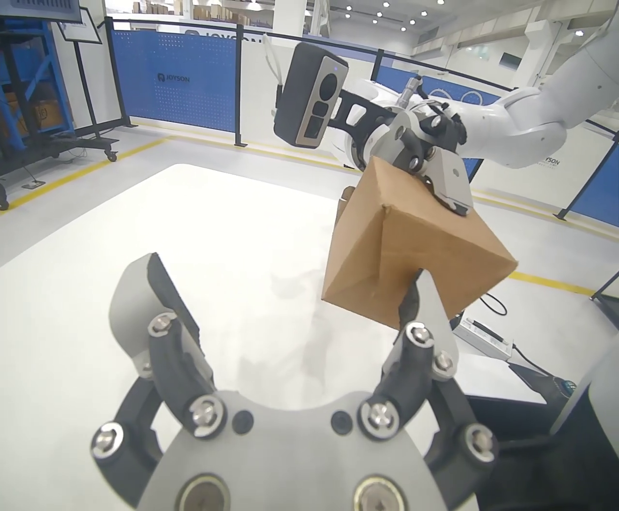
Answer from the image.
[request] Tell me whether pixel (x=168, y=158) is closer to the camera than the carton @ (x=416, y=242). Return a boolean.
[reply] false
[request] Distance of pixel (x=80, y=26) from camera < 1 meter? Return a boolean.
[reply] false
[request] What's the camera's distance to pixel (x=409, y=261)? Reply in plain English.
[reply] The estimated depth of pixel (x=409, y=261) from the camera is 0.12 meters.
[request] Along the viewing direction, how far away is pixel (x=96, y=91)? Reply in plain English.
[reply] Pixel (x=96, y=91) is at a depth of 2.39 meters.
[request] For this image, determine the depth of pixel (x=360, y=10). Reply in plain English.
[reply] Pixel (x=360, y=10) is at a depth of 4.26 meters.
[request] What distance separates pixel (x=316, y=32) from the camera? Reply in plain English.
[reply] Along the camera's viewing axis, pixel (x=316, y=32) is 3.88 meters out.
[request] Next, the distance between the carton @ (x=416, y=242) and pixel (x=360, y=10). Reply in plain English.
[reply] Between the carton @ (x=416, y=242) and pixel (x=360, y=10), the distance is 6.58 meters.
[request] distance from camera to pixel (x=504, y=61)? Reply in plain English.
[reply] From where the picture was taken, pixel (x=504, y=61) is about 3.56 meters away.
